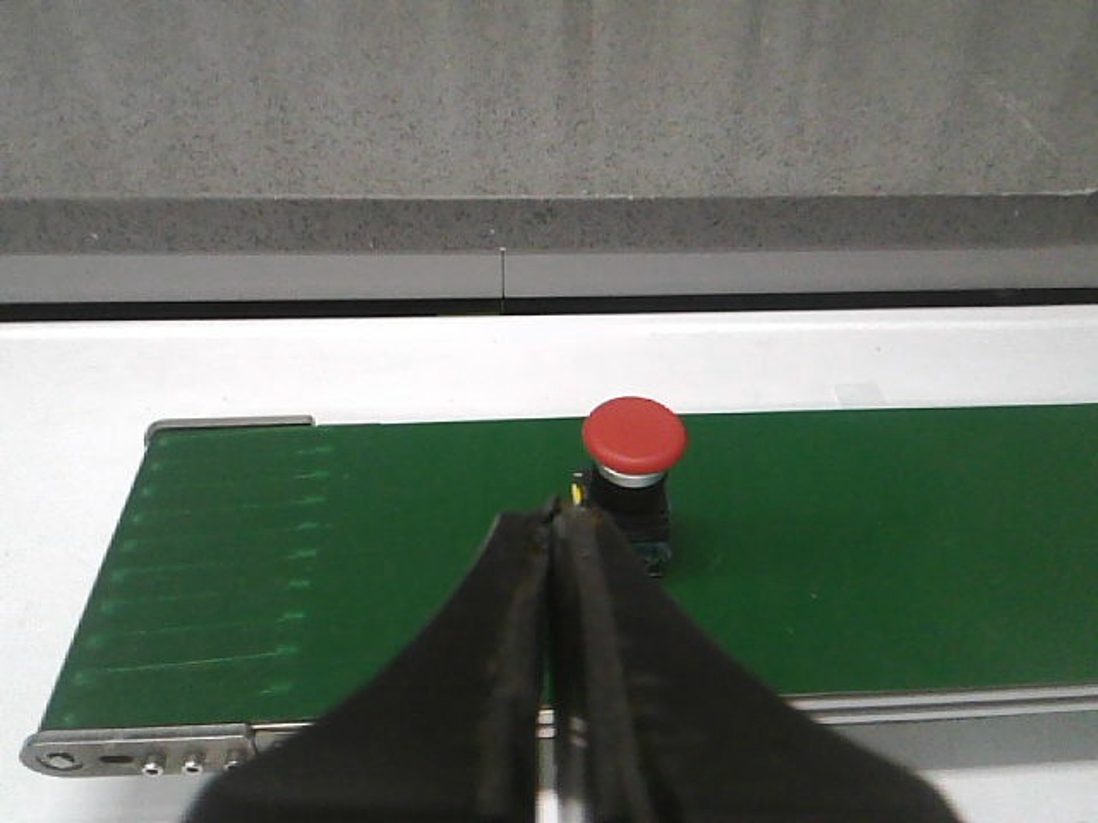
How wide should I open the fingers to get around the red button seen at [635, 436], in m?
0.038 metres.

